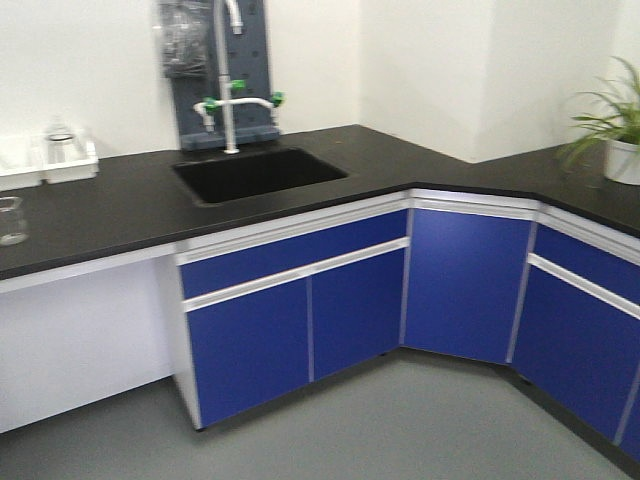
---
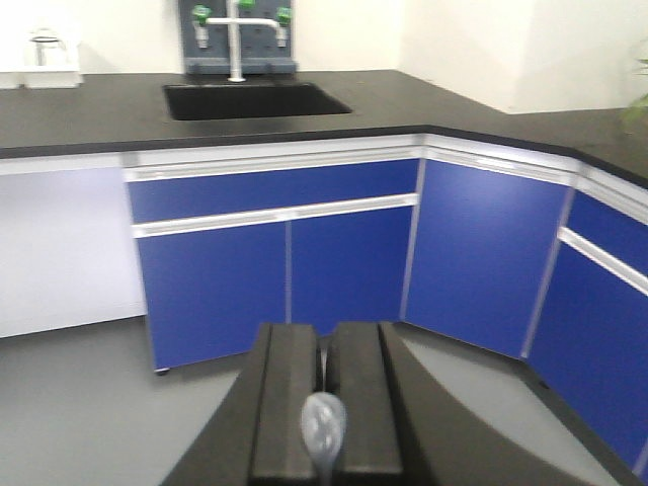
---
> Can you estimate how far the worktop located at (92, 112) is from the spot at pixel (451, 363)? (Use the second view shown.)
Around 4.2 feet
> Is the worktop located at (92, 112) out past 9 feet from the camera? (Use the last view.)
No
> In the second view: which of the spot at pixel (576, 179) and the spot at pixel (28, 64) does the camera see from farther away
The spot at pixel (28, 64)
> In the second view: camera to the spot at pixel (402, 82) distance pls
Around 6.0 feet
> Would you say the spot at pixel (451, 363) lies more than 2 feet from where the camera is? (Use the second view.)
Yes
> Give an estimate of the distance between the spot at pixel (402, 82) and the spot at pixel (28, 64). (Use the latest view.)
Around 4.0 feet
